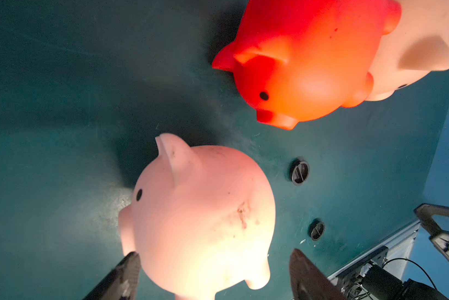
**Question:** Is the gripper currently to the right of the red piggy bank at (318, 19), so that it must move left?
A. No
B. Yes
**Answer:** A

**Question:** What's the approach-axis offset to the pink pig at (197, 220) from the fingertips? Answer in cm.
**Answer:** 1.3 centimetres

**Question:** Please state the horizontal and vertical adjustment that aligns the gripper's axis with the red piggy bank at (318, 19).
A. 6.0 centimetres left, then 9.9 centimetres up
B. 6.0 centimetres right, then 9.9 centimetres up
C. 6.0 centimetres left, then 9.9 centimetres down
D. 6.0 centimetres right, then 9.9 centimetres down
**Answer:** B

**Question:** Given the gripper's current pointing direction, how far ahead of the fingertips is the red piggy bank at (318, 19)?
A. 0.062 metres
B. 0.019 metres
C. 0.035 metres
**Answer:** A

